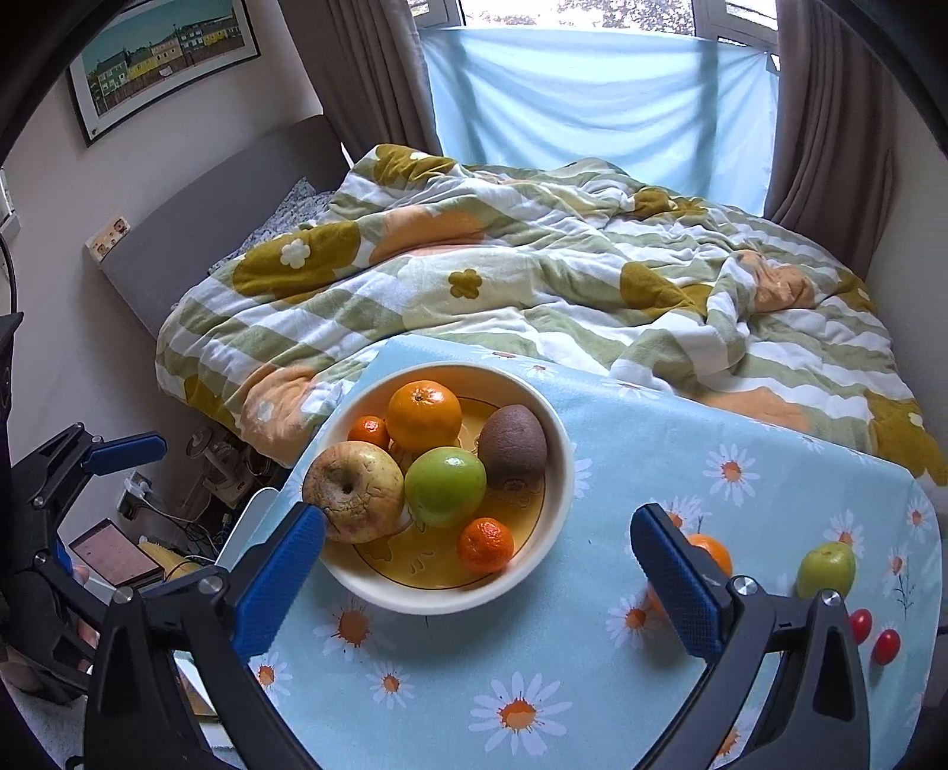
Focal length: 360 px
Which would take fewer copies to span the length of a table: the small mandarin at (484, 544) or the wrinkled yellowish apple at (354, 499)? The wrinkled yellowish apple.
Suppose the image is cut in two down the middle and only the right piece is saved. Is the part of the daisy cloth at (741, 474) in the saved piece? Yes.
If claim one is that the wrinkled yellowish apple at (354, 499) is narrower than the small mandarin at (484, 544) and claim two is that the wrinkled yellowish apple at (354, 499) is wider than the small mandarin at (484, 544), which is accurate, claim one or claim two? Claim two.
